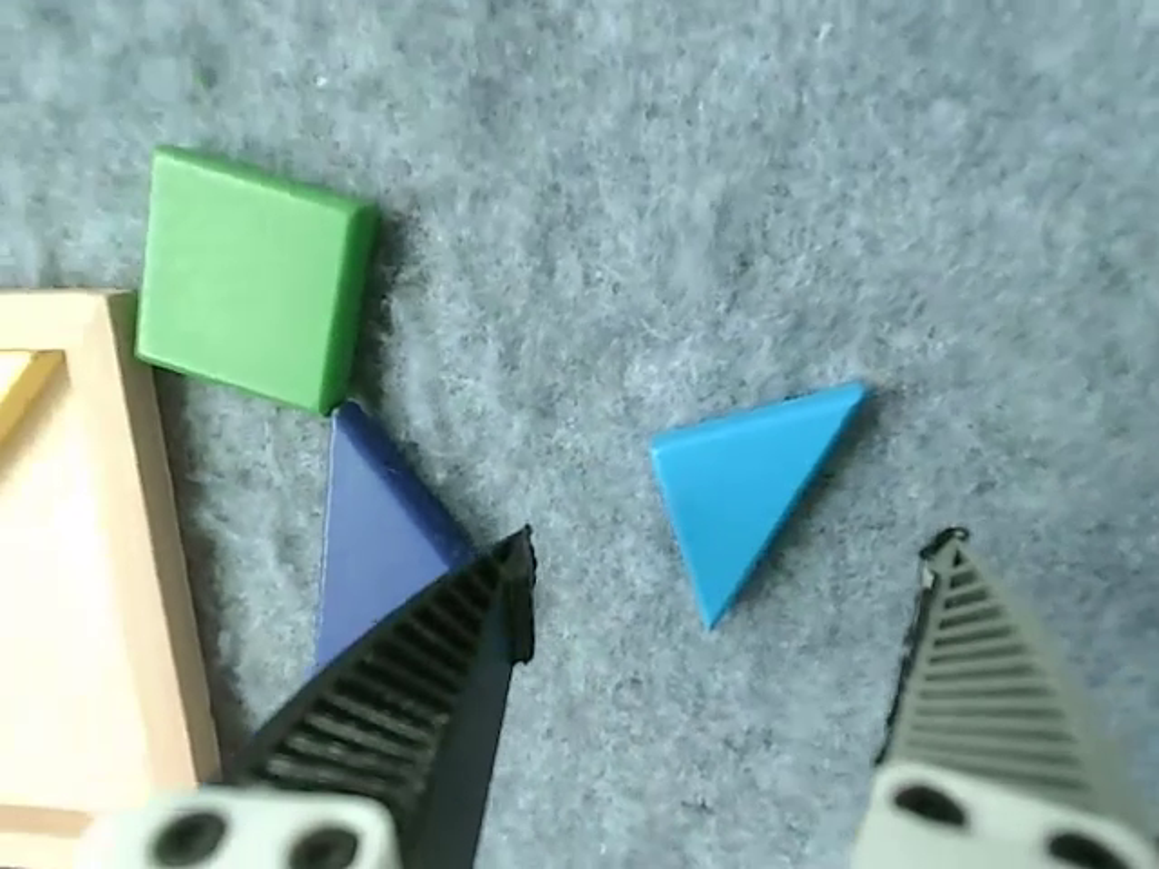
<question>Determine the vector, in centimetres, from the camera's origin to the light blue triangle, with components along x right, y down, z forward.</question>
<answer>2.6, 0.8, 12.8</answer>
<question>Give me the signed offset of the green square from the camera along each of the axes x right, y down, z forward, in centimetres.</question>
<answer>-5.0, -2.5, 12.8</answer>
